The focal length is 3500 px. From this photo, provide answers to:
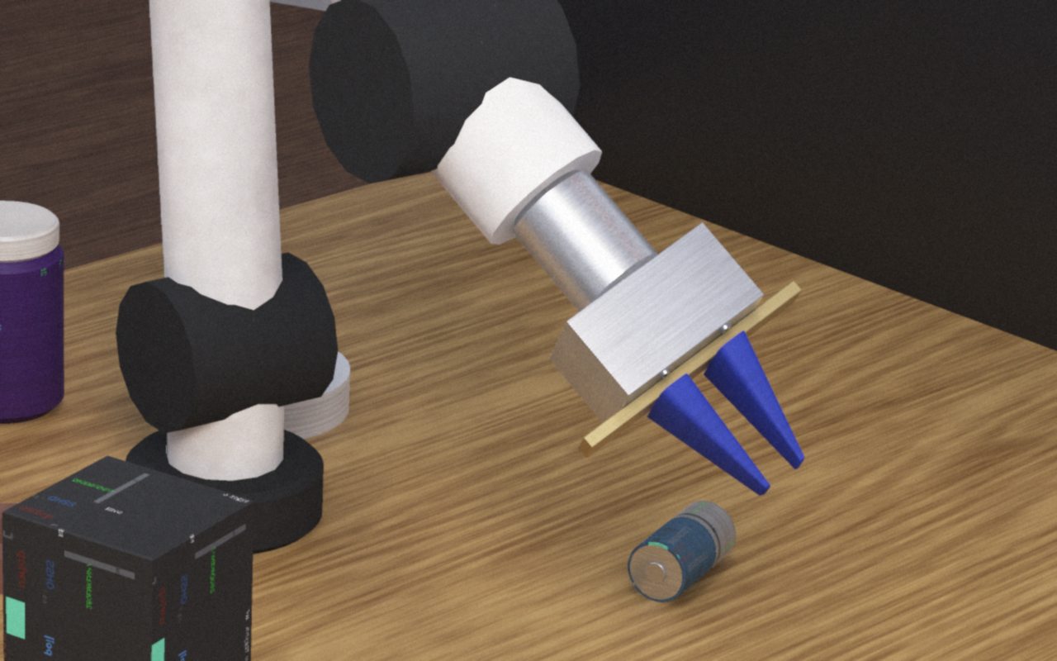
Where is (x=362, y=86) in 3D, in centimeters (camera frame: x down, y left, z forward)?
(-10.3, 7.0, 148.1)

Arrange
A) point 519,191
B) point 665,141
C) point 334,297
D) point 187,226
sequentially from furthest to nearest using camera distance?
point 665,141 → point 334,297 → point 187,226 → point 519,191

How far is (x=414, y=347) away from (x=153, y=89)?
123.37 inches

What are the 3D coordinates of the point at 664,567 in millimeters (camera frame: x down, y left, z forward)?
(120, -69, 1782)

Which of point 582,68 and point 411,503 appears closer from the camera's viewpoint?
point 411,503

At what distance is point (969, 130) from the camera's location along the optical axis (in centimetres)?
214.4

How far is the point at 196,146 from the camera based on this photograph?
1765 mm

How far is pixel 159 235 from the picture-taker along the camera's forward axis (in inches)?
181.39

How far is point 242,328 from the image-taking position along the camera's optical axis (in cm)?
178.6

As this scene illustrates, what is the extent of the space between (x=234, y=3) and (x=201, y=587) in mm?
435

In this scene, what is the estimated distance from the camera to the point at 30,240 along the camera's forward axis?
1.923m

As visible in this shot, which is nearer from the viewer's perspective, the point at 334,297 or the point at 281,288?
the point at 281,288

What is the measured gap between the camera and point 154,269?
2192 millimetres

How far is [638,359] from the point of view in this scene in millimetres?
1451

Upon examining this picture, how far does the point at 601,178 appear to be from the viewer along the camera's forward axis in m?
2.383

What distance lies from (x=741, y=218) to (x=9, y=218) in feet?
1.822

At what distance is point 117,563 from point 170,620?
0.033 meters

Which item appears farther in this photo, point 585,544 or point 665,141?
point 665,141

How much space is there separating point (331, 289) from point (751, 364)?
2.434 feet

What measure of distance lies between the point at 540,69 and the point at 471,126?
0.042m

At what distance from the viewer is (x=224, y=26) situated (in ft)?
5.736

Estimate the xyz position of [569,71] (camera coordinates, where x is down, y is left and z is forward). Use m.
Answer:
(-0.111, -0.017, 1.498)

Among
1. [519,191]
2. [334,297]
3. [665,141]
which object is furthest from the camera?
[665,141]
